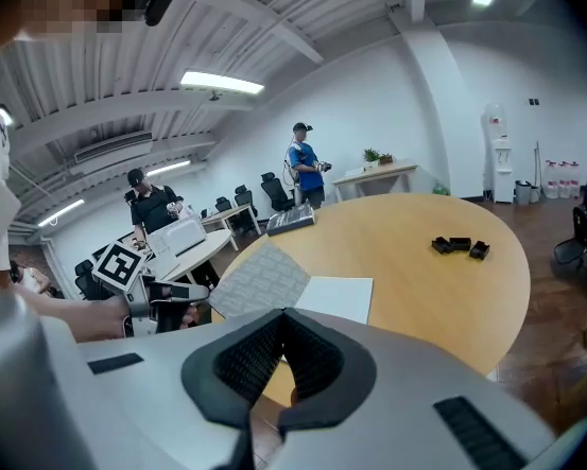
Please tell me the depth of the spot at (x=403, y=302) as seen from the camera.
About 0.25 metres.

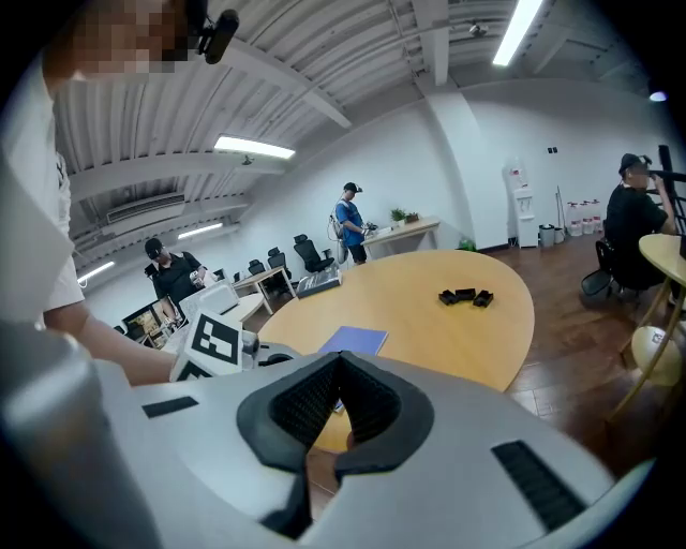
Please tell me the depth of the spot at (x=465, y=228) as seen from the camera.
About 2.20 metres.

